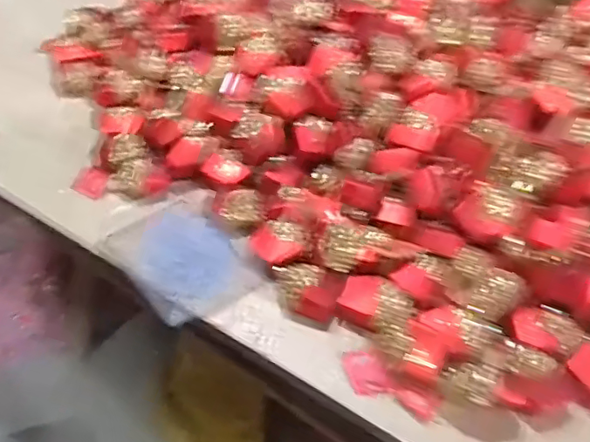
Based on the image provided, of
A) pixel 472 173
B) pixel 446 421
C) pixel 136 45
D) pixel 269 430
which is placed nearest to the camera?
pixel 446 421

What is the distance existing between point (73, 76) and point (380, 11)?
624 millimetres

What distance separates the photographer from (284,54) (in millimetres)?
1051

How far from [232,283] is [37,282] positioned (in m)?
0.809

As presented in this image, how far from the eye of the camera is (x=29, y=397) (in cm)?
138.9

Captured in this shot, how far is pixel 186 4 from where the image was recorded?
1.175 metres

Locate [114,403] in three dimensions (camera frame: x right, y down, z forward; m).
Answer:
(-0.507, 0.517, 1.435)

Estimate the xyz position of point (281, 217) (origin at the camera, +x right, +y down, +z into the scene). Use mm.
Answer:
(-25, -4, 847)

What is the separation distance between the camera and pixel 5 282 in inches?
52.29

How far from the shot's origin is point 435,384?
69.3 cm

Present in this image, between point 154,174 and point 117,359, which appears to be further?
point 117,359

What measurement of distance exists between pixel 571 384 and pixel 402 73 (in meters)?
0.576

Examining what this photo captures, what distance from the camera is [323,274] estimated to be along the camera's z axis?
805 mm

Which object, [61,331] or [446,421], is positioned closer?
[446,421]

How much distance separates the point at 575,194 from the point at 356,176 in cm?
33.7

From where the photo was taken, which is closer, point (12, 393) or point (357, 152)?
point (357, 152)

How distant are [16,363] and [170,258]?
863 mm

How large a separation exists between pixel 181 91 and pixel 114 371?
2.801 feet

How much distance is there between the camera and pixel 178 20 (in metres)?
1.166

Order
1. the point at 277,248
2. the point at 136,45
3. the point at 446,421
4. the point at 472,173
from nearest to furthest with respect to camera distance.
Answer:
1. the point at 446,421
2. the point at 277,248
3. the point at 472,173
4. the point at 136,45

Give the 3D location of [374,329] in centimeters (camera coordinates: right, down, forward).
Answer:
(10.5, 15.0, 77.2)

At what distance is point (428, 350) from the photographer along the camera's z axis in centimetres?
73.5

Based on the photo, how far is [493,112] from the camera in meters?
1.010
